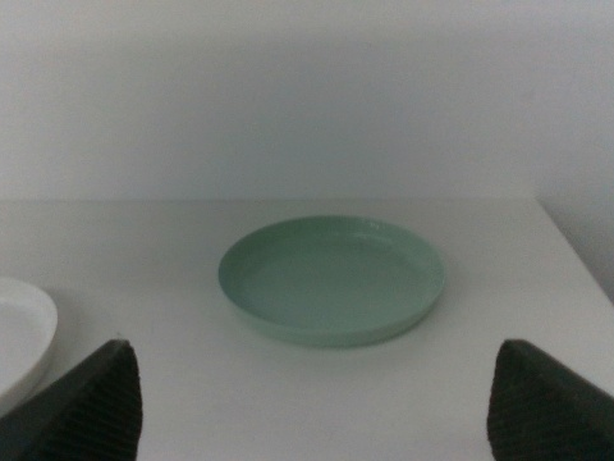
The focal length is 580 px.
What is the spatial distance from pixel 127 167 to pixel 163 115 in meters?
0.075

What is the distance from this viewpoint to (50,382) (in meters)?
0.380

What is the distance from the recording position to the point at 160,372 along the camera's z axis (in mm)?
391

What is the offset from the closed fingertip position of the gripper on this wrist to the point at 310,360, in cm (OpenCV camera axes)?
(0.1, 5.8, 28.4)

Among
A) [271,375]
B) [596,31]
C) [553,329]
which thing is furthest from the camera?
[596,31]

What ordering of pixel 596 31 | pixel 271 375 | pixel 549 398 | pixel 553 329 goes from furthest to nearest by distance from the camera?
pixel 596 31
pixel 553 329
pixel 271 375
pixel 549 398

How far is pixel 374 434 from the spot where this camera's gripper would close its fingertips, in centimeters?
24.3

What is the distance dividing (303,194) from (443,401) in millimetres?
331

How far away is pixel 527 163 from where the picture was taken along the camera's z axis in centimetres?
63.1

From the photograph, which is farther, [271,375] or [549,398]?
[271,375]

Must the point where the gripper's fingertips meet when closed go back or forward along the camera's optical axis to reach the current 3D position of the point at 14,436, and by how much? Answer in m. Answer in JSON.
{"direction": "back", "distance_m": 0.041}

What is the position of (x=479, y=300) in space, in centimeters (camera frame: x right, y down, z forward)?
(13.7, 5.6, 47.1)

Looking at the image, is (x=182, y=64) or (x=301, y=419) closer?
(x=301, y=419)

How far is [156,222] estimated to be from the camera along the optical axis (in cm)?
60.5

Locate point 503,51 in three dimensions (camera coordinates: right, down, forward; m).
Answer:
(0.192, -0.175, 0.582)

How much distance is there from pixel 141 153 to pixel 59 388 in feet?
1.868

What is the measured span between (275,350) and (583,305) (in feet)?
0.800

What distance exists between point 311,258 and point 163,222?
0.581ft

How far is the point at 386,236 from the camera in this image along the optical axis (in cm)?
54.9

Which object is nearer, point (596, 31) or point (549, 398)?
point (549, 398)

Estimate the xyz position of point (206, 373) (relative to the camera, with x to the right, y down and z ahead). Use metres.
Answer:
(-0.068, 0.097, 0.390)

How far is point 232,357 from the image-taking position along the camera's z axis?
1.329 feet

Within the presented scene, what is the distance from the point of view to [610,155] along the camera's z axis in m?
0.624

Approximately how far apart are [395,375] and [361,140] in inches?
11.92

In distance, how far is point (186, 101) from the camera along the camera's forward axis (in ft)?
1.989

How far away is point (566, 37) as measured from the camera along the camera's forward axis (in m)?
0.576

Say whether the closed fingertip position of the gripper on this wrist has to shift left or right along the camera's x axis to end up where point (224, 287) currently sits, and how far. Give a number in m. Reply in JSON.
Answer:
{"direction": "left", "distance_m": 0.067}
